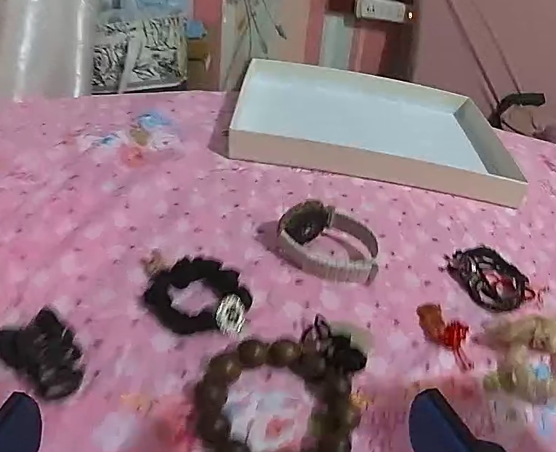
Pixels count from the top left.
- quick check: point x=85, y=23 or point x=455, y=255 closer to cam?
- Point x=455, y=255
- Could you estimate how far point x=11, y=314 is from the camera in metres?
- Around 0.255 m
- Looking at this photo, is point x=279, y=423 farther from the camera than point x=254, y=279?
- No
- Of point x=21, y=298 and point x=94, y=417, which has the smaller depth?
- Point x=94, y=417
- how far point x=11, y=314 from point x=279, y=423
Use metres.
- Around 0.186 m
